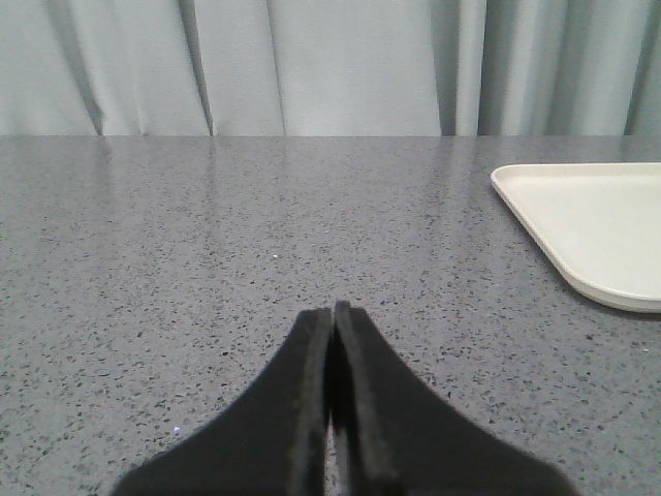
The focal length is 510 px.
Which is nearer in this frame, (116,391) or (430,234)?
(116,391)

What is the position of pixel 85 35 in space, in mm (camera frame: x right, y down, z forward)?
(-271, -208, 562)

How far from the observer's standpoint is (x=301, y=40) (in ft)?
1.86

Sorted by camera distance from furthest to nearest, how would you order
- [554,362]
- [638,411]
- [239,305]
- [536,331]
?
[239,305] → [536,331] → [554,362] → [638,411]

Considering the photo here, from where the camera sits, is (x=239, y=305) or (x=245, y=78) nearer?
(x=239, y=305)

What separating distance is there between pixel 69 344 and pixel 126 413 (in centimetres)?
6.3

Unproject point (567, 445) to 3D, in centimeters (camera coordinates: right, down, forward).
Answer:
(8.7, 8.2, 18.9)

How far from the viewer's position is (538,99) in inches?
23.83

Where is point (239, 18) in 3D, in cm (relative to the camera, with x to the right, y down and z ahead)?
(-9.9, -22.3, 54.9)

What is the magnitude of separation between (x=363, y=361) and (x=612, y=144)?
1.878ft

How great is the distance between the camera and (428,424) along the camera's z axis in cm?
7.0

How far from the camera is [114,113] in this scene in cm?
60.4

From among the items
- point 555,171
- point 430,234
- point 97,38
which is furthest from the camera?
point 97,38

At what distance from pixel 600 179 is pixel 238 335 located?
352 millimetres

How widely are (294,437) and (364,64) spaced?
0.55 metres

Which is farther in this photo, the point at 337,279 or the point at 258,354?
the point at 337,279

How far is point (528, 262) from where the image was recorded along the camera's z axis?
1.035ft

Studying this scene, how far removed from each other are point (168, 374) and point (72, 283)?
0.372 feet

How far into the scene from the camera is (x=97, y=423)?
20.2 centimetres

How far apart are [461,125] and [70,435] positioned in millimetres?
523

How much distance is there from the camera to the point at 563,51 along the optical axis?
1.943 ft

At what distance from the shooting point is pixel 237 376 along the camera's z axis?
225mm

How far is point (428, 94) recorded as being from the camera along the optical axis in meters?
0.59
